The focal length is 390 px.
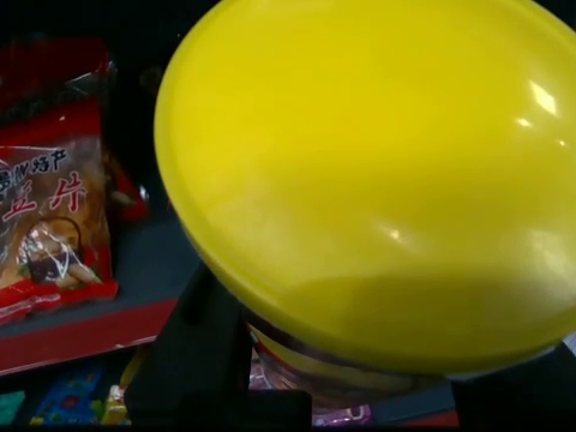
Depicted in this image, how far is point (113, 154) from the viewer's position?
567 millimetres

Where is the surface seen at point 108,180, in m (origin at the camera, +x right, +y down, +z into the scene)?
(-0.244, -0.048, 0.544)

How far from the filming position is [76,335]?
42.0 cm

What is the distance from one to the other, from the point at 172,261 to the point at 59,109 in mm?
269

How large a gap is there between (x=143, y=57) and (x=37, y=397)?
0.748m

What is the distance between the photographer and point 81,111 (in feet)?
1.724

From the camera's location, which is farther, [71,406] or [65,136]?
[71,406]

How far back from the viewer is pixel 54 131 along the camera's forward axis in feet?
1.684

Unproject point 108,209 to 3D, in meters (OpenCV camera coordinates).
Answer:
(-0.246, -0.009, 0.549)

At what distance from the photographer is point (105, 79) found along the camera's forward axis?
0.557m

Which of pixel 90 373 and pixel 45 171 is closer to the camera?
pixel 45 171

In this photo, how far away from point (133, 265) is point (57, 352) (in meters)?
0.116

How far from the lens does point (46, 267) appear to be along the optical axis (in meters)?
0.441

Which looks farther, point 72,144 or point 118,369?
point 118,369

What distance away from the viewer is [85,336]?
41.8 cm

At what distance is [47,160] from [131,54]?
0.607 feet

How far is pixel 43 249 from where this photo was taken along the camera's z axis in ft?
1.457

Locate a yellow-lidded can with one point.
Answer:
[409, 180]
